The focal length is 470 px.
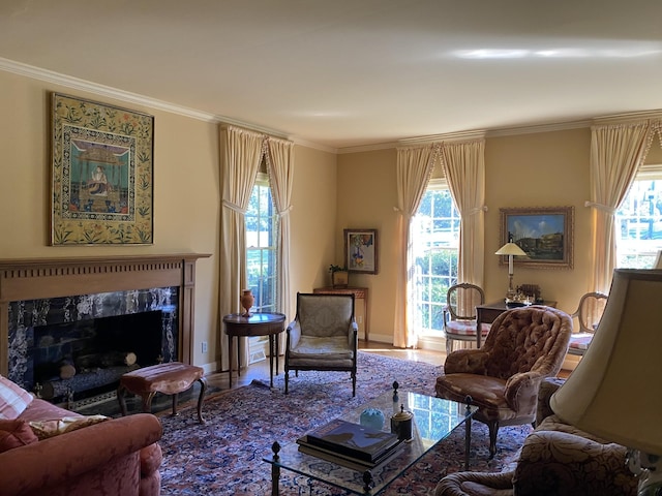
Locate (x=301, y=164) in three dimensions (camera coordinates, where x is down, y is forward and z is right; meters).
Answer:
(-1.16, 6.59, -0.41)

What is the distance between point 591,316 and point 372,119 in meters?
3.22

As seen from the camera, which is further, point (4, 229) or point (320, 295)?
point (320, 295)

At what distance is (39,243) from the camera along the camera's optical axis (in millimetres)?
3861

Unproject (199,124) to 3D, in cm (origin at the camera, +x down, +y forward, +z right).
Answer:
(-134, 510, -143)

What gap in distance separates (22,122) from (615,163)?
5637 mm

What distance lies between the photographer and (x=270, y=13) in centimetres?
278

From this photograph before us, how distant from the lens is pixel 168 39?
10.4 ft

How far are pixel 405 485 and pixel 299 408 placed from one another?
1.45 meters

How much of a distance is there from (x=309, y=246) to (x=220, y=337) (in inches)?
79.0

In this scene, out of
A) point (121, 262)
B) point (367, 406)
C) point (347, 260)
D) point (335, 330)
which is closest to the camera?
point (367, 406)

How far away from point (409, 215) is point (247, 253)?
226 cm

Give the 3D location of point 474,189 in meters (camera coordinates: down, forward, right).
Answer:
(-0.73, 5.91, 1.79)

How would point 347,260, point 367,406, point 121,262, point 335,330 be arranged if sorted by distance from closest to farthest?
point 367,406, point 121,262, point 335,330, point 347,260

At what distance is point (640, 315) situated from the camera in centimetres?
89

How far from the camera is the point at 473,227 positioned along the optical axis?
19.5 feet

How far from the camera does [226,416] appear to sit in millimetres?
3951

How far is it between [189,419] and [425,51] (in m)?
3.39

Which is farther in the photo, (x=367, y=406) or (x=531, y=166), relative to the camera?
(x=531, y=166)

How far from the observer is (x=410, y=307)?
6.53m

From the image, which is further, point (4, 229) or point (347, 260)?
point (347, 260)

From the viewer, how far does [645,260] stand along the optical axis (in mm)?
5086

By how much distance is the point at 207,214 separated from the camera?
5199 mm
